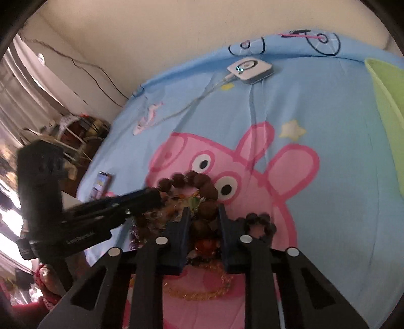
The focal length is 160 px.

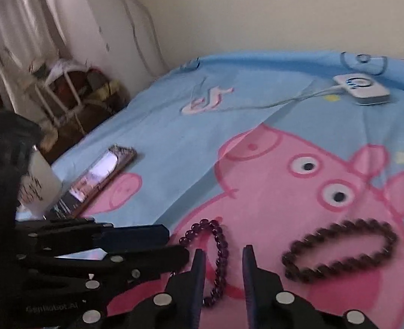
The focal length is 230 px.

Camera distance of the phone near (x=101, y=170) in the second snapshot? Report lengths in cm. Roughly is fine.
32
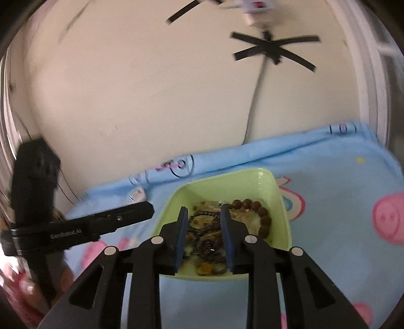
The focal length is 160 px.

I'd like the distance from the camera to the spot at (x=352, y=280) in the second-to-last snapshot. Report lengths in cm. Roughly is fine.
10
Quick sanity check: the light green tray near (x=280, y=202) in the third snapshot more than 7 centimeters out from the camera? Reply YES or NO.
YES.
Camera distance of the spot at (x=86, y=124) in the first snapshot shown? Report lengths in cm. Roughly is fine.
56
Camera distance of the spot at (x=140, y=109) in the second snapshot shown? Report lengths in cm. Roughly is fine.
49
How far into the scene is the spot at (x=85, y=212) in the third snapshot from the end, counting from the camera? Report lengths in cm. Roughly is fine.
14
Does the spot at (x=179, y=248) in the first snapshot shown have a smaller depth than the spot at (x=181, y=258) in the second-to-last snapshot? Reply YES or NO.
YES.
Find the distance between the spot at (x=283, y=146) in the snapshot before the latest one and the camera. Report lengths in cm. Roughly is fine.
23
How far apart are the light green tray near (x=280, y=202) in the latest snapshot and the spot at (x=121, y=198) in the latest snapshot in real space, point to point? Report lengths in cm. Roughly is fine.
47
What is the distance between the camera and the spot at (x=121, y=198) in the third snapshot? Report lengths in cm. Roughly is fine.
46
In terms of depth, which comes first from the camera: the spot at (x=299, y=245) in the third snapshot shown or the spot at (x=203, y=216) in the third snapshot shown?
spot at (x=299, y=245) in the third snapshot shown
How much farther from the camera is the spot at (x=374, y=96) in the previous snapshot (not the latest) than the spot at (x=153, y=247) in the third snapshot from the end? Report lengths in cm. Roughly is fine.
16
